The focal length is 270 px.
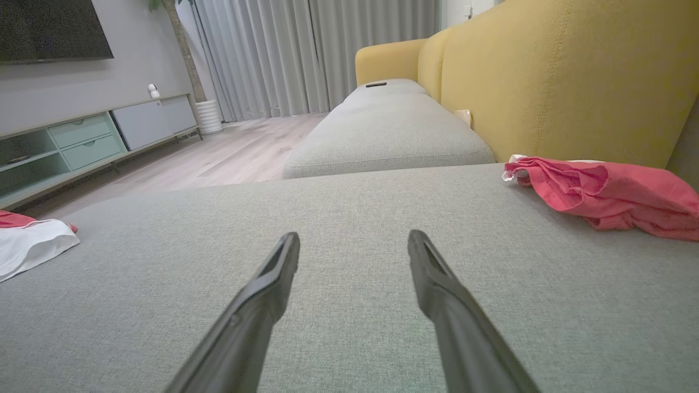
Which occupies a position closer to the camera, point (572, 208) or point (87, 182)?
point (572, 208)

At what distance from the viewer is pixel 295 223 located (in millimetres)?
326

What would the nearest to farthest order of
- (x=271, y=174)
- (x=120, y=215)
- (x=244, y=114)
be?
(x=120, y=215), (x=271, y=174), (x=244, y=114)

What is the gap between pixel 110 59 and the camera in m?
2.23

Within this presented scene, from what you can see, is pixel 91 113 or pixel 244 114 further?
pixel 244 114

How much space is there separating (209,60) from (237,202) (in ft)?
13.70

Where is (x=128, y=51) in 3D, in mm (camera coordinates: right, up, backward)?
(-2145, 1622, -2495)

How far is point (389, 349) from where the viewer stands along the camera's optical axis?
18.5cm

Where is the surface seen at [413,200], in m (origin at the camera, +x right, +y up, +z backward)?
(0.081, 0.024, -0.347)

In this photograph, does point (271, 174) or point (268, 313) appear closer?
point (268, 313)

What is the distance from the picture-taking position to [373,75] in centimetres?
269.6

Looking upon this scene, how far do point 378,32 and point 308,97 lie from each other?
119.8cm

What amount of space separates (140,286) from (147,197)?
315mm

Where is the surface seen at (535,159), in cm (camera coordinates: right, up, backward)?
(22.1, 7.1, -31.5)

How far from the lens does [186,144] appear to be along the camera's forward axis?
115.62 inches

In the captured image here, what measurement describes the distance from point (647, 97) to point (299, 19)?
3.75m

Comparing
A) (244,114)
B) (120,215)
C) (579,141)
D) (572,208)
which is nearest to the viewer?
(572,208)

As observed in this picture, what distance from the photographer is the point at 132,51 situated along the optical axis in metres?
2.54

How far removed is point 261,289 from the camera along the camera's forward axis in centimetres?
7.9

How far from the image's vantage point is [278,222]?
33.4 centimetres

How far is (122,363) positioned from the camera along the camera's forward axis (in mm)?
201

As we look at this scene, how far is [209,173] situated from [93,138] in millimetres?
887

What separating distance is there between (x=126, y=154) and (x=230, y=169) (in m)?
0.98
